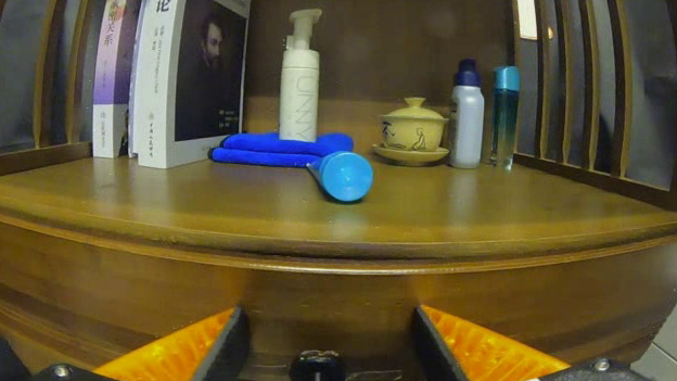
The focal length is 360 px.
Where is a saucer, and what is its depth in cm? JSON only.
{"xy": [407, 156], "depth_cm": 36.4}
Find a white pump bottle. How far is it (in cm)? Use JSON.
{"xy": [301, 59], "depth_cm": 36.4}
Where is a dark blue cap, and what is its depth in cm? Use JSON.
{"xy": [464, 77], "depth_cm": 36.1}
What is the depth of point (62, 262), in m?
0.133
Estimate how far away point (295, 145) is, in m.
0.341
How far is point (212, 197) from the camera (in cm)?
20.9
